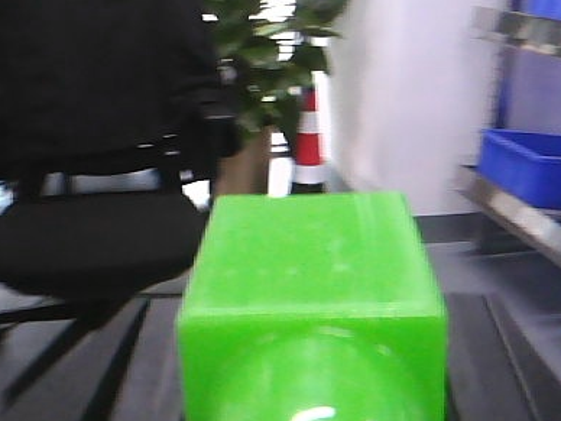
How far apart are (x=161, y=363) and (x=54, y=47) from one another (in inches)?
68.54

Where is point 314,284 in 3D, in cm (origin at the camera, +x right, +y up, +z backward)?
(0.4, -0.9, -8.7)

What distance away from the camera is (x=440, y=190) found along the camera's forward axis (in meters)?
2.604

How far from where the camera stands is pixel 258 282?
0.087 metres

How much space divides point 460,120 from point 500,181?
1.170 feet

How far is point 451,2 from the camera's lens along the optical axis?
2.320 meters

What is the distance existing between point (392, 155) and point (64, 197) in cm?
111.8

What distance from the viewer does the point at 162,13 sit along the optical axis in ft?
5.792

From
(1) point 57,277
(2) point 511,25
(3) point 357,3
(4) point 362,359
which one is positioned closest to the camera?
(4) point 362,359

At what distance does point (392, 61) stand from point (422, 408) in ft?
7.718

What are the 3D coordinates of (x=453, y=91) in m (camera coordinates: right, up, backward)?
(0.609, 0.417, -2.473)

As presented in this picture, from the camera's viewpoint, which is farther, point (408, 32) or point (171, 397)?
point (408, 32)

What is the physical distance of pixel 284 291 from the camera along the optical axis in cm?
8.6

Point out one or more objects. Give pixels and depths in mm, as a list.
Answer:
- bright green block (308, 258): 92 mm

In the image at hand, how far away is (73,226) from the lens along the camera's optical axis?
1.809m

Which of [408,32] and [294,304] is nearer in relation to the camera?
[294,304]

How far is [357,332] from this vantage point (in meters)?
0.083

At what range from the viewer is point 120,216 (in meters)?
1.868
